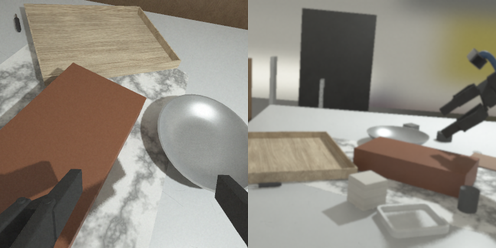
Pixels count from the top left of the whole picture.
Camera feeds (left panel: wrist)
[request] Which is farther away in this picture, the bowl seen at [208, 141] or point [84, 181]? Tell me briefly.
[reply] The more distant is the bowl seen at [208, 141].
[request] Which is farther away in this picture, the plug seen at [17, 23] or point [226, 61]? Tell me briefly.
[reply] The more distant is point [226, 61].
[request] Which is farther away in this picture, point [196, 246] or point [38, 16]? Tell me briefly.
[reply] The more distant is point [38, 16].
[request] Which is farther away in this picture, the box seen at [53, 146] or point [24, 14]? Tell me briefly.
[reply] The more distant is point [24, 14].
